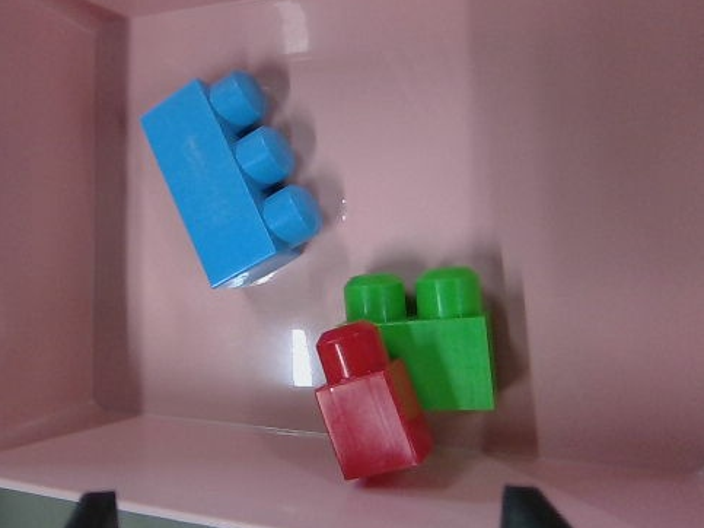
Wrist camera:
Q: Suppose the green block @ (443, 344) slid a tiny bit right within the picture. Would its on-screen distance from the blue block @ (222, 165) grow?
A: yes
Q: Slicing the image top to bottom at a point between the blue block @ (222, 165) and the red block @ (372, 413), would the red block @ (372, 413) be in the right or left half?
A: right
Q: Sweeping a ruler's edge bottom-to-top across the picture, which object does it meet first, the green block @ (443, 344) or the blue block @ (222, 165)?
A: the green block
